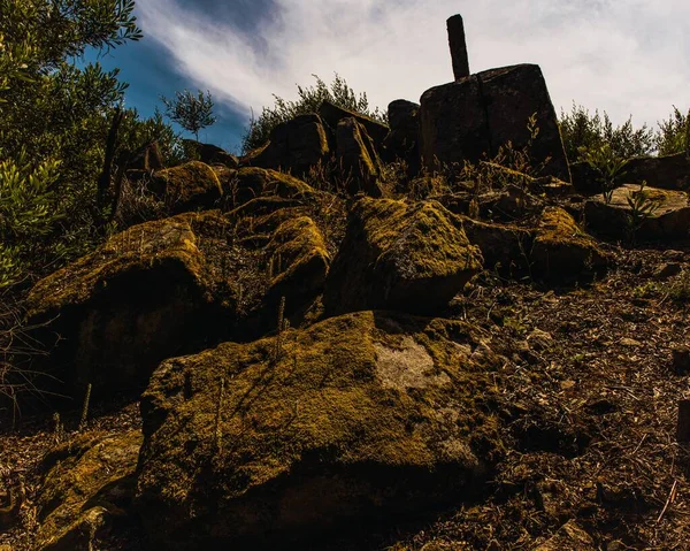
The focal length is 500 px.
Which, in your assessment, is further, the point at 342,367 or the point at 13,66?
the point at 13,66

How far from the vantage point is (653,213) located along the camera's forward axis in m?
5.42

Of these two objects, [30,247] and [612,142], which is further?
[612,142]

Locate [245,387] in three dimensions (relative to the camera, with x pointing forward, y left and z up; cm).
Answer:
(317, 64, -71)

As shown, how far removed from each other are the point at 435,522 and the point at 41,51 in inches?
264

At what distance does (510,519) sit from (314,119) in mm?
8326

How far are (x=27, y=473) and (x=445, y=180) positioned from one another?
6.12 meters

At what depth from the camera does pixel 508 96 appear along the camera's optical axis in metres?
7.87

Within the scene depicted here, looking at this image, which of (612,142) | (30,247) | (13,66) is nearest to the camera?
(13,66)

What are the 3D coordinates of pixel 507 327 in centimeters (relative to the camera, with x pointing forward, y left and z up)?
(418, -137, -44)

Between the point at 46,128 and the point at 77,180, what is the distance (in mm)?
901

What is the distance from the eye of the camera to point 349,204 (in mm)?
7203

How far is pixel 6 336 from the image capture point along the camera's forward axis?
4.64m

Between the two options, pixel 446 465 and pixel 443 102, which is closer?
pixel 446 465

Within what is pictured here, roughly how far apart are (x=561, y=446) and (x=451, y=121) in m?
6.13

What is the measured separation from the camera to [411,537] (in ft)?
8.58

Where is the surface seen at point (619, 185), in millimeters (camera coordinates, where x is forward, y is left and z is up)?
(6508, -3602, 1178)

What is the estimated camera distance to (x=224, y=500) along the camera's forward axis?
260cm

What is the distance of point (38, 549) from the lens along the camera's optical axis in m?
3.05

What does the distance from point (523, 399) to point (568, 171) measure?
5048 millimetres

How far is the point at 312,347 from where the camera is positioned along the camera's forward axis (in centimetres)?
336

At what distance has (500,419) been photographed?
3154 millimetres

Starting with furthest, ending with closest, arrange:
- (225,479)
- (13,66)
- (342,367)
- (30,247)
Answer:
(30,247) → (13,66) → (342,367) → (225,479)
